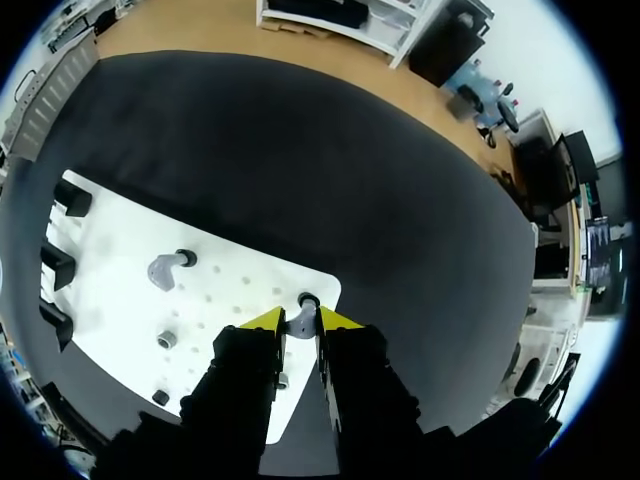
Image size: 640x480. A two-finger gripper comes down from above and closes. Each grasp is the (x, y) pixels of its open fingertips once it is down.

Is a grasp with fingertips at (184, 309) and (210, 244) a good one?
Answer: No

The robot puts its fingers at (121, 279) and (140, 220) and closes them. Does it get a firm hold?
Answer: No

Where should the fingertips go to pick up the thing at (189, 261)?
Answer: [[162, 245], [203, 289]]

